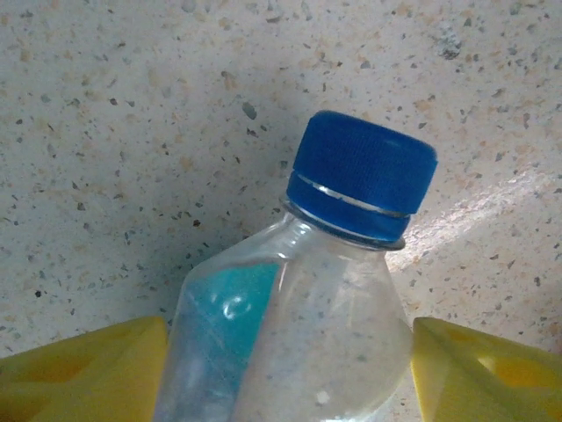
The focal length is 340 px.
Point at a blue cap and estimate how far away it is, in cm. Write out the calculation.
Location: (362, 176)
Edge pixels: (297, 155), (422, 200)
Size in pixels = √((422 − 297)² + (200 − 155)²) = 133 px
Actual size ≈ 3.4 cm
Depth = focal length × actual size / size in pixels = 340 × 3.4 / 133 = 8.7 cm
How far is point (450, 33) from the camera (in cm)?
10.2
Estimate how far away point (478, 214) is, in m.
0.120
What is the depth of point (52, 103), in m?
0.103
